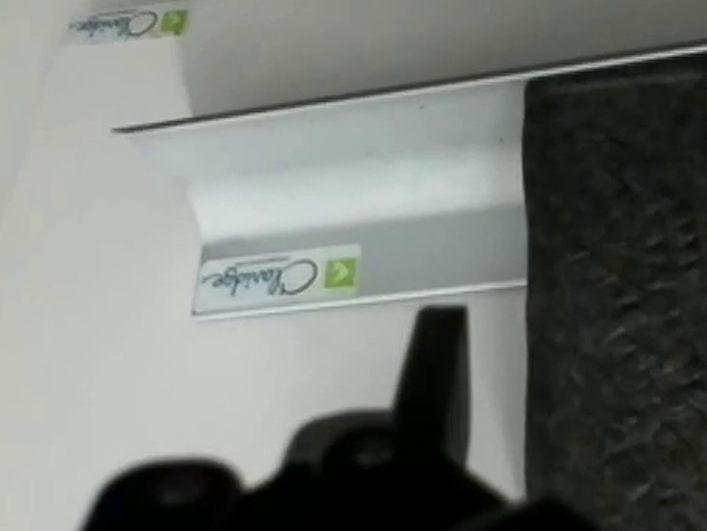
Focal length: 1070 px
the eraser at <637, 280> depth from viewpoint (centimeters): 22.5
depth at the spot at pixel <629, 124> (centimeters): 23.6
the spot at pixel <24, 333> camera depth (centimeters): 35.0
